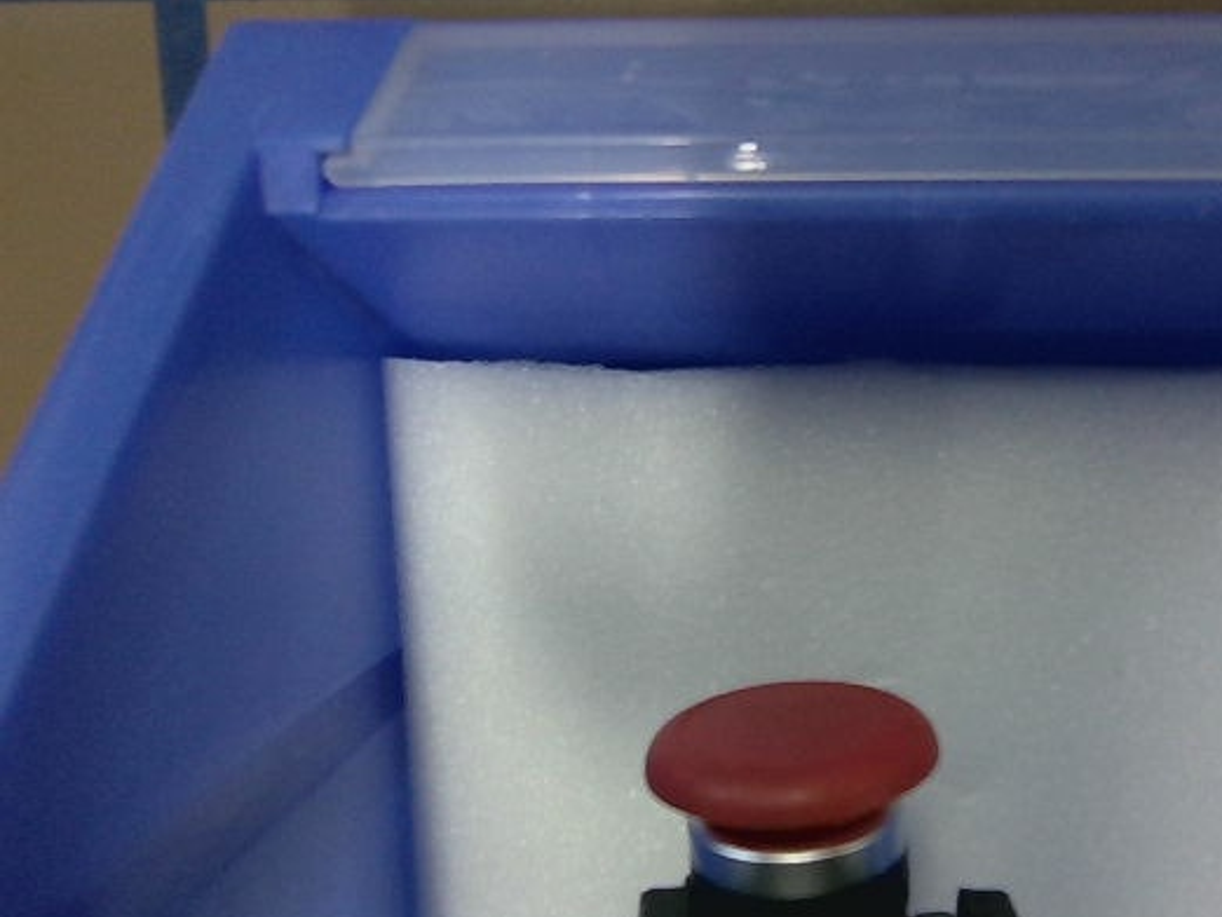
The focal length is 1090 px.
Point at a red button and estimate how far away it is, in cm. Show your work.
Pixel: (789, 768)
Endpoints: (648, 766), (934, 766)
Size in pixels = 934 − 648 = 286 px
Real size ≈ 4.0 cm
Depth = focal length × real size / size in pixels = 1090 × 4.0 / 286 = 15.2 cm
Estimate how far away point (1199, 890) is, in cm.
20.5
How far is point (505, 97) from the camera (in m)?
0.155
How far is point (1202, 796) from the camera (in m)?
0.201
